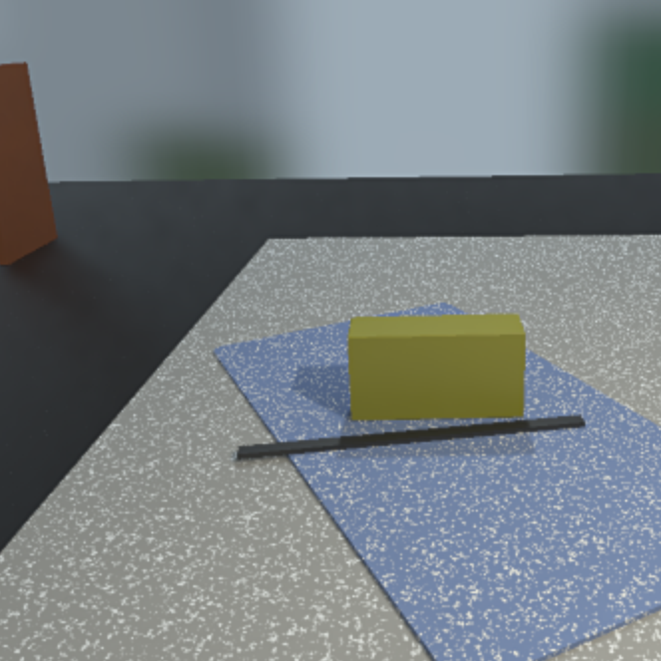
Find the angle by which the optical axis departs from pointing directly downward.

Around 69 deg.

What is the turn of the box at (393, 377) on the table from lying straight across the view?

Around 5 deg.

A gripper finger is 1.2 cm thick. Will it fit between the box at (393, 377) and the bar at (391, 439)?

No.

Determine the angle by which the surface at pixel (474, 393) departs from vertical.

Around 0 deg.

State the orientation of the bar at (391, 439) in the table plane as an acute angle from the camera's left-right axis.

Around 3 deg.

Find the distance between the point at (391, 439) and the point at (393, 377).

Around 3.8 cm.

